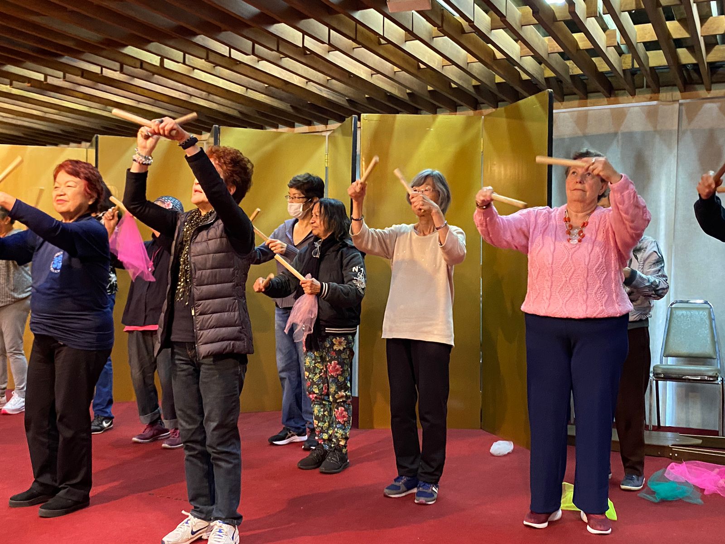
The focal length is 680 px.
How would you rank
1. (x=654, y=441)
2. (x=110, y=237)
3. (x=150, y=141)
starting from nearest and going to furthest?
(x=150, y=141)
(x=110, y=237)
(x=654, y=441)

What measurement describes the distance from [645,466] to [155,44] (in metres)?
4.32

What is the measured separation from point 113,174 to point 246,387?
215 centimetres

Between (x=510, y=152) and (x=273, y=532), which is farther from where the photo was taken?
(x=510, y=152)

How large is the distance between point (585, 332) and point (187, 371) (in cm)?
162

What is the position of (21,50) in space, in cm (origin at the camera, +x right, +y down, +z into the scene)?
(-247, -160, 491)

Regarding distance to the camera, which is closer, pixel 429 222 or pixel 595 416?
pixel 595 416

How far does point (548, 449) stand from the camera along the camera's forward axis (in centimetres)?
294

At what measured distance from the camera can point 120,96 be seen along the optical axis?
621 centimetres

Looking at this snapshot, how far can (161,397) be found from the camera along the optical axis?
5617 millimetres

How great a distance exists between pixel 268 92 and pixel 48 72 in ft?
5.81

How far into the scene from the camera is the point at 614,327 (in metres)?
2.83

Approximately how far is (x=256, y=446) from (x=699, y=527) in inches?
101

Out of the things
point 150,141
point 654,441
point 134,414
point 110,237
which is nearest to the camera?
point 150,141

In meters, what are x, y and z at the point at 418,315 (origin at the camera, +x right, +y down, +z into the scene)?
(0.28, 0.21, 3.32)

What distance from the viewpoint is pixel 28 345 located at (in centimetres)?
596

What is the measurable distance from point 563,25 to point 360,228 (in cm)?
212

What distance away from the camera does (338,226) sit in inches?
152

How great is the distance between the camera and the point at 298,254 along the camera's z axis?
4.08m

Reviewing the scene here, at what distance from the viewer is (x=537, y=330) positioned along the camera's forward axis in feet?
9.66

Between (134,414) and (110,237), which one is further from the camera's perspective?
(134,414)

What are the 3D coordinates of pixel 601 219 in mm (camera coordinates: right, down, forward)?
(1009, -223, 2867)

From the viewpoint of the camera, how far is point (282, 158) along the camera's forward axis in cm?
540
